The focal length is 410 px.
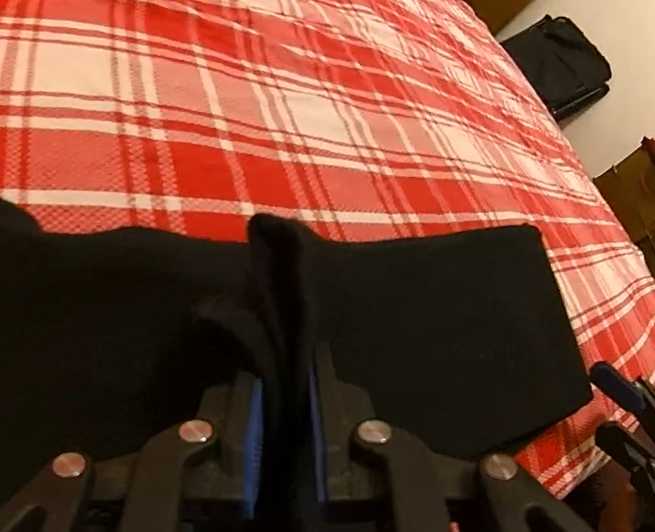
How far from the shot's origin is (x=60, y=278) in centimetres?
11.1

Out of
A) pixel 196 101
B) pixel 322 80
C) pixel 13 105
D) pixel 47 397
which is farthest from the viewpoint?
pixel 322 80

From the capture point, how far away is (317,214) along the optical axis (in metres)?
0.224

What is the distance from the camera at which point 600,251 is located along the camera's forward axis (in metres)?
0.422

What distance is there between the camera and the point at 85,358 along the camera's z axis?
11.2 centimetres

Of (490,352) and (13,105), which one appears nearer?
(13,105)

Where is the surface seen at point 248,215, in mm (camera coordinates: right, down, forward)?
(-37, -24, 192)

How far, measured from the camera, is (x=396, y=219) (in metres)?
0.262

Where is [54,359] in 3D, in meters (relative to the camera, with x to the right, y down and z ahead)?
(-0.085, 0.031, 0.106)

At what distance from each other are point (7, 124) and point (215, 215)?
0.107 m

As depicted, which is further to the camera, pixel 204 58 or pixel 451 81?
pixel 451 81

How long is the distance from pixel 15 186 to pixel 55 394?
8.5 cm

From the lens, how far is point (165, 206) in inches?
6.54

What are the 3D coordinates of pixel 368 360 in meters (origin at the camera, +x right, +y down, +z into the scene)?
(0.016, 0.037, 0.159)

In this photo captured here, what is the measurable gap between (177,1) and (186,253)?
0.214 metres

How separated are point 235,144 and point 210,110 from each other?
1.01 inches

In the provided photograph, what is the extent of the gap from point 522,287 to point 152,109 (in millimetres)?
235

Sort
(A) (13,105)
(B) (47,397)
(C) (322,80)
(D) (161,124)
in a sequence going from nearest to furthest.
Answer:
(B) (47,397), (A) (13,105), (D) (161,124), (C) (322,80)

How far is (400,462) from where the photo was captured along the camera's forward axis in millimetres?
71

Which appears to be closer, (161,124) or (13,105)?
(13,105)

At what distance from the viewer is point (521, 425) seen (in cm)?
20.7

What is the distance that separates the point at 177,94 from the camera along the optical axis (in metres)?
0.197

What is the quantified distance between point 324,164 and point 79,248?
0.535 feet
